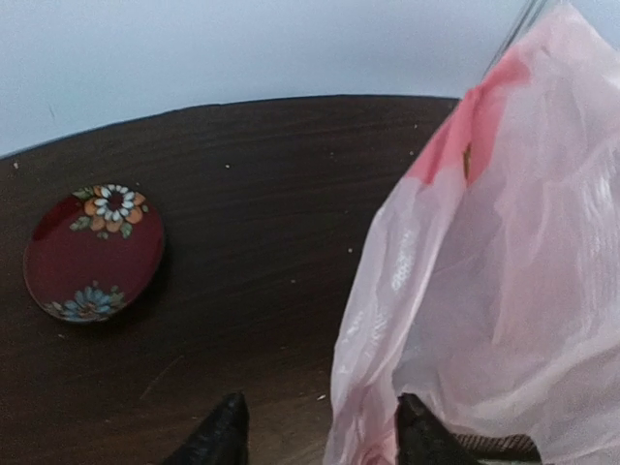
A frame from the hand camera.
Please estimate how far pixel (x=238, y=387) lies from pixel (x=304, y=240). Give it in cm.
That's roughly 16.6 centimetres.
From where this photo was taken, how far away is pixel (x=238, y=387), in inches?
Roughly 9.9 inches from the viewpoint.
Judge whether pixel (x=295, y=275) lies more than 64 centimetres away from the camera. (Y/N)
N
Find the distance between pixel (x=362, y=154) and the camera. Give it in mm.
Close to 452 millimetres.
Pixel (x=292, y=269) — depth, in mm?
I'd say 325 millimetres.
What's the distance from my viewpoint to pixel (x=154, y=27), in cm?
31.2 centimetres from the camera.
